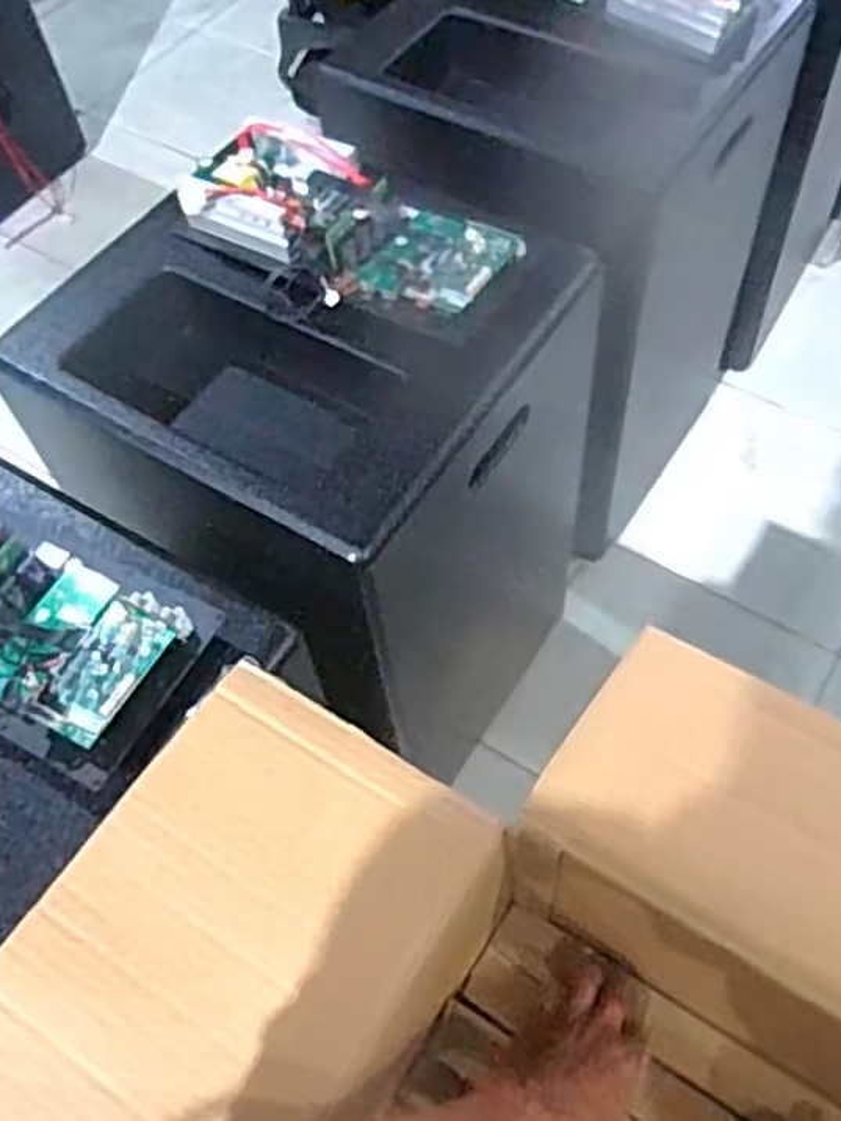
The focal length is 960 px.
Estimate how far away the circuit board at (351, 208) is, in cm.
88.6
